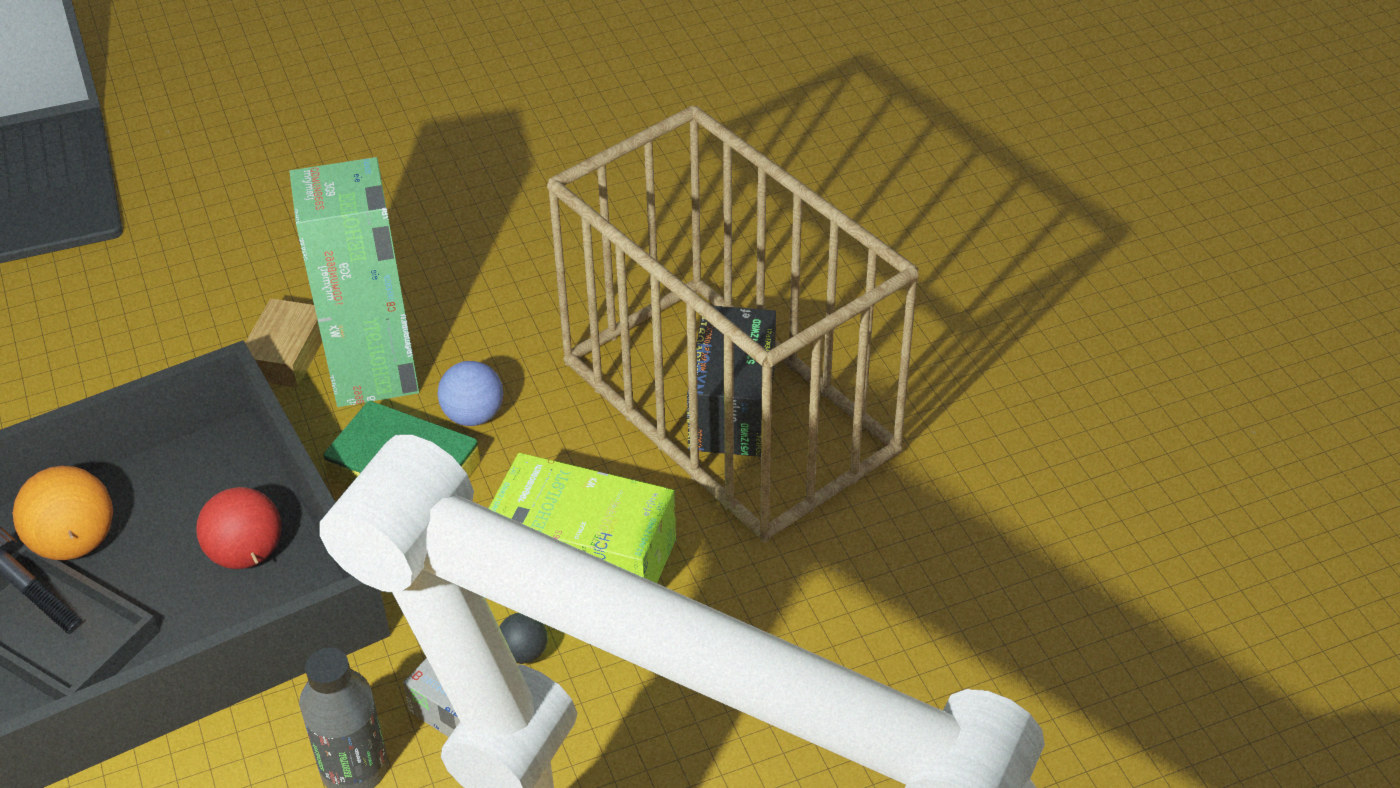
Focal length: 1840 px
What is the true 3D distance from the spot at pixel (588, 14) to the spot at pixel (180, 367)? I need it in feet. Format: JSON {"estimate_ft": 2}
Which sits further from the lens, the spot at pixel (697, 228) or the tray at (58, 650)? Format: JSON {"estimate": "spot at pixel (697, 228)"}
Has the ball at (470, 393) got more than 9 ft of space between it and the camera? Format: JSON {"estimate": false}
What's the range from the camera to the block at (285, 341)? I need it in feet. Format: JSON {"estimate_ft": 5}
